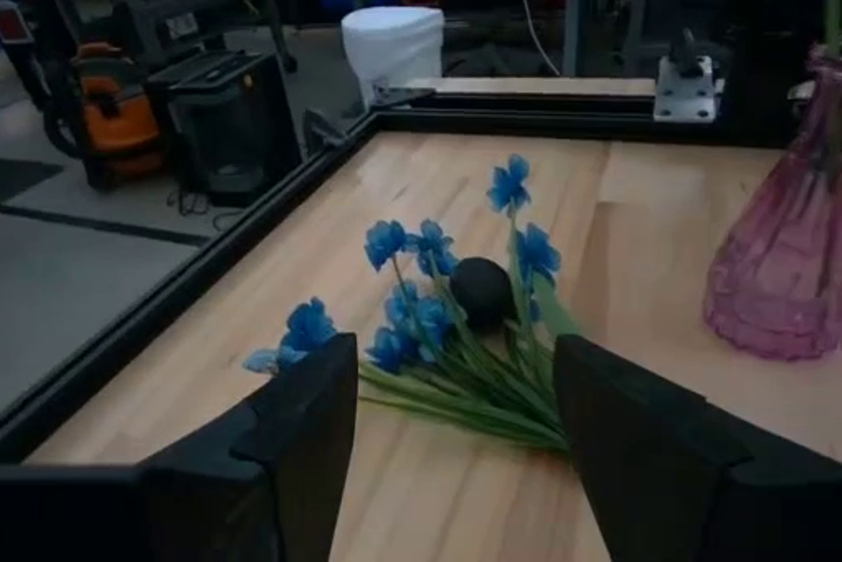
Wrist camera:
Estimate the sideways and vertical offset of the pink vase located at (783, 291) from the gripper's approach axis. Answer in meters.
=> 0.169 m to the right and 0.043 m down
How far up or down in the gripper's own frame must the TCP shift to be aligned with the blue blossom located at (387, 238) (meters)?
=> 0.031 m down
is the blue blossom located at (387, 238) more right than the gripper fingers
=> no
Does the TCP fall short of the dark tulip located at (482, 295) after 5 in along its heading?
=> yes
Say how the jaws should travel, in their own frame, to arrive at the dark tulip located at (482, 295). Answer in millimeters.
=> 27 mm to the right, 59 mm down and 176 mm forward
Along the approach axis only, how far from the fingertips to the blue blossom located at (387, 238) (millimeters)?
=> approx. 192 mm
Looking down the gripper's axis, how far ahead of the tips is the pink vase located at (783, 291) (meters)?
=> approx. 0.142 m
